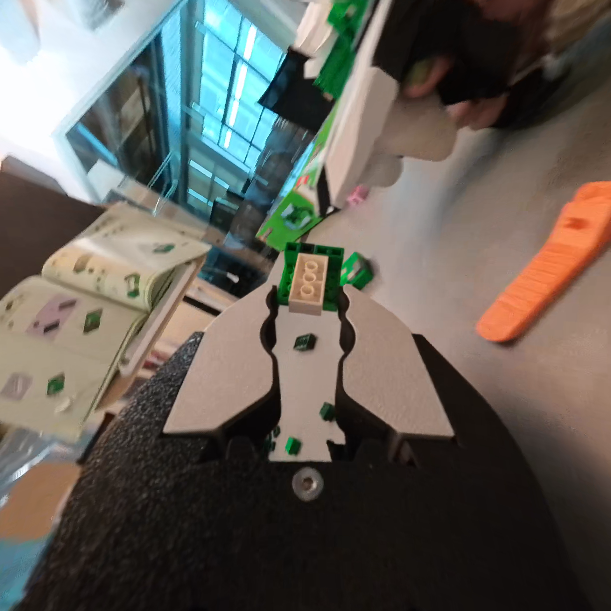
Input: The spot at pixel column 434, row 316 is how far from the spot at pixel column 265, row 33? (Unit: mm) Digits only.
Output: 4947
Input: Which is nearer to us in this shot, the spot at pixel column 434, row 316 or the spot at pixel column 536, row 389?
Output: spot at pixel column 536, row 389
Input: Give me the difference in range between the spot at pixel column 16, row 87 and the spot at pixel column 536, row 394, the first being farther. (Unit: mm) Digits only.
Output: 1914
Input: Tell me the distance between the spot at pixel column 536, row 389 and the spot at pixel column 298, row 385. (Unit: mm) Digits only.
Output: 186
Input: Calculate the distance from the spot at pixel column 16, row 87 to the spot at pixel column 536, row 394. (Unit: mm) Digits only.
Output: 3497
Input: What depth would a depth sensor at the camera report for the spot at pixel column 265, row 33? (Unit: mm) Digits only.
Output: 3432
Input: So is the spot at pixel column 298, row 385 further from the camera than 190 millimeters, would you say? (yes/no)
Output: Yes.
